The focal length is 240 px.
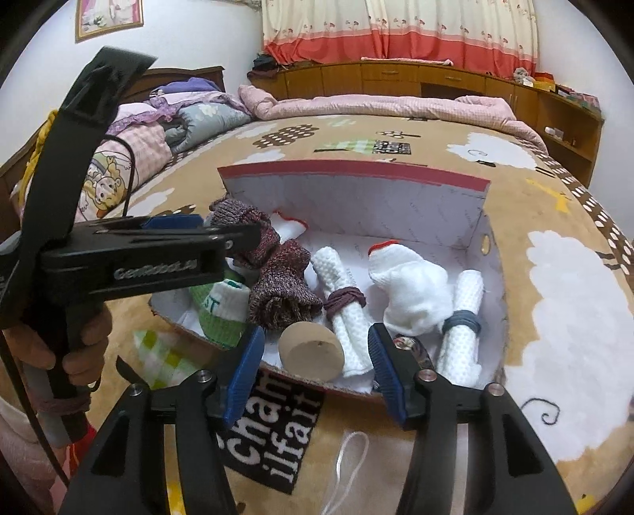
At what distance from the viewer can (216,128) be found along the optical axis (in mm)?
963

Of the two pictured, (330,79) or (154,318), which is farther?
(330,79)

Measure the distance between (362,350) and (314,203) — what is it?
154mm

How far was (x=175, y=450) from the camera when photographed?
0.456 ft

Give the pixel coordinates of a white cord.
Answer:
[339, 463]

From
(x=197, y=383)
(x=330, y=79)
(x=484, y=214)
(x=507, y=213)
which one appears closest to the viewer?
(x=197, y=383)

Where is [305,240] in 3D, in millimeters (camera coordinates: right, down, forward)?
(-14, -29, 270)

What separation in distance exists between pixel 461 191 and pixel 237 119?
1.25 metres

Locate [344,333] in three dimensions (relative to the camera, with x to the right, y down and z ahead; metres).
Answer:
(0.019, 0.048, 0.168)

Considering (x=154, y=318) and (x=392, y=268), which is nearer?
(x=392, y=268)

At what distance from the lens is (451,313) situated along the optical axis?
14.1cm

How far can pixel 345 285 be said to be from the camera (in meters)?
0.18

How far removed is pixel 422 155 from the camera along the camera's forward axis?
0.46 metres

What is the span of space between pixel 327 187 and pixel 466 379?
0.20 meters

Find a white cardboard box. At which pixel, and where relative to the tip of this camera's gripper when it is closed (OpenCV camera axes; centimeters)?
(357, 190), offset (3.6, -10.7, 8.8)

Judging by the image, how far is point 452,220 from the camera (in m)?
0.20

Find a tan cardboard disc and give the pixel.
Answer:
(311,355)

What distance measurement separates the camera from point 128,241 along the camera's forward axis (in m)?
0.07

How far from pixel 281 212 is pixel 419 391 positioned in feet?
0.78

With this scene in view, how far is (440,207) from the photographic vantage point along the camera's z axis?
0.639 feet
